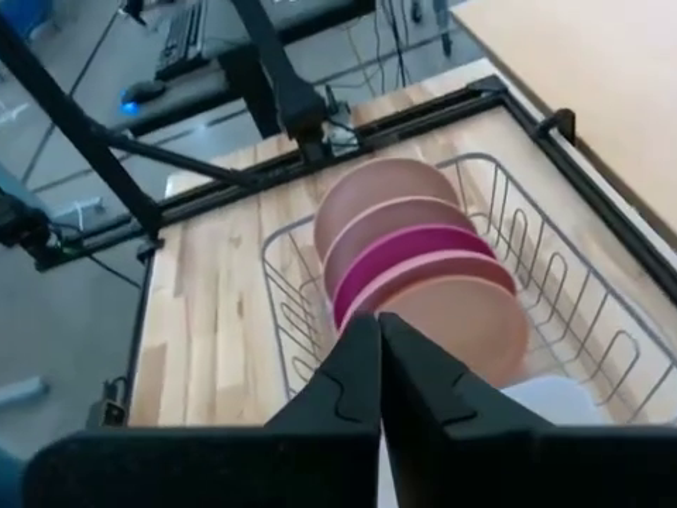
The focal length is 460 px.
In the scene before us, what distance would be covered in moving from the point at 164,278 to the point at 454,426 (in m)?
0.852

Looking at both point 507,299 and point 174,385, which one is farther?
point 174,385

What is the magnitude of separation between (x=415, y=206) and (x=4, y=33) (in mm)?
633

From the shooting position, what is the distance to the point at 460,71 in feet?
3.281

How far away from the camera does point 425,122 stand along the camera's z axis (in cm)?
88.7

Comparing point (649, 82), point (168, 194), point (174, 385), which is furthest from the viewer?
point (168, 194)

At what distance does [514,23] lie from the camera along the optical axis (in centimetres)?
110.6

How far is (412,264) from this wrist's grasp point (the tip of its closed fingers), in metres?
0.344

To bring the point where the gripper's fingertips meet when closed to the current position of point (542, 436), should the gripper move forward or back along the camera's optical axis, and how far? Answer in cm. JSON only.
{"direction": "back", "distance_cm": 7.2}

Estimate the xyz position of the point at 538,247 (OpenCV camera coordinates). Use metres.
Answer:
(0.279, -0.009, 0.637)

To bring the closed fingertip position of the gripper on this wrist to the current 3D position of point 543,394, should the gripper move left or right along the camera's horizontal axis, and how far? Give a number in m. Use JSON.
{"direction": "right", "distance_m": 0.162}

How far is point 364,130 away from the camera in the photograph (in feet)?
3.009

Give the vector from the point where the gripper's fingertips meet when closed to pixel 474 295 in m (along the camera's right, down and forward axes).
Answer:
(0.126, 0.022, 0.347)

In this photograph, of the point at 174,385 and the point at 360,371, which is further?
the point at 174,385

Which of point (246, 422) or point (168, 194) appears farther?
point (168, 194)

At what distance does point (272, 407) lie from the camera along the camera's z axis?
60.0 cm

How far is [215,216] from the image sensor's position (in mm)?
912

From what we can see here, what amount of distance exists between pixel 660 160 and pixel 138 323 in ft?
2.895

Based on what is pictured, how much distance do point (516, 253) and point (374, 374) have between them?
2.036 ft

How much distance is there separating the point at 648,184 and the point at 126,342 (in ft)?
2.863

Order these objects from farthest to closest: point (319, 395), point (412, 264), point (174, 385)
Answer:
point (174, 385) → point (412, 264) → point (319, 395)

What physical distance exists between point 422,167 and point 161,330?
497 millimetres

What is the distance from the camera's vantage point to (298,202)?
2.828 feet

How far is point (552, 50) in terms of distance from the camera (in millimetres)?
979

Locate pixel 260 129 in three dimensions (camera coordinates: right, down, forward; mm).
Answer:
(-202, -321, 1176)

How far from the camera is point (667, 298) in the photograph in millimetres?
531

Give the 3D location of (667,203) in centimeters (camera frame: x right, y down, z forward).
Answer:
(46.2, -7.0, 63.7)
